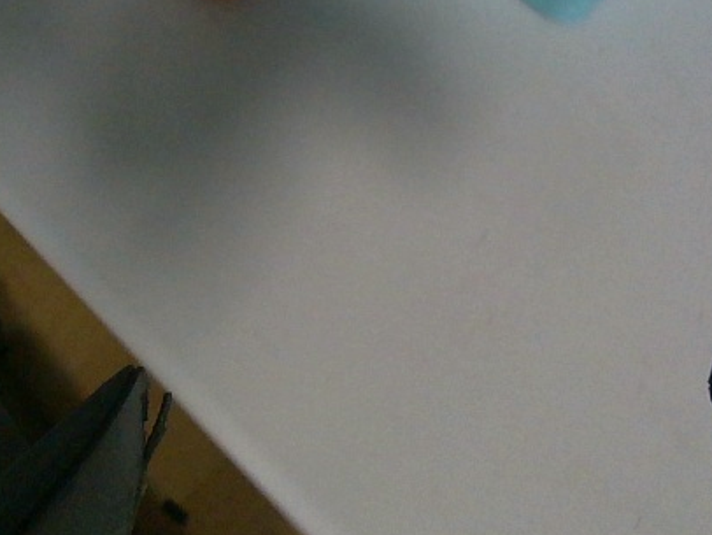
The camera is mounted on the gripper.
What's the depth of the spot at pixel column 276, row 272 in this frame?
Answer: Approximately 28 centimeters.
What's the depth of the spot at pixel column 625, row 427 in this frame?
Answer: Approximately 27 centimeters.
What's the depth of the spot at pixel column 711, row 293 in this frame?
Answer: Approximately 28 centimeters.
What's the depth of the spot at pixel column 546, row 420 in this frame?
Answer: Approximately 27 centimeters.
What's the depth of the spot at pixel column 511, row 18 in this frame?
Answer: Approximately 32 centimeters.
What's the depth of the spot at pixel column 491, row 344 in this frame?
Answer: Approximately 28 centimeters.
